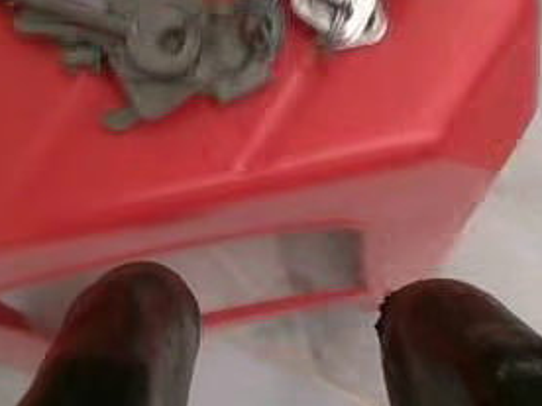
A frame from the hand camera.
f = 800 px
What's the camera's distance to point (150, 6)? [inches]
8.1
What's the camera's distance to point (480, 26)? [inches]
8.4
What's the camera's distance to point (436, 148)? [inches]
8.5
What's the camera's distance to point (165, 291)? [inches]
4.0
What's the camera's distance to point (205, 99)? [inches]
8.2
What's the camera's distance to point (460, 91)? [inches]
8.3
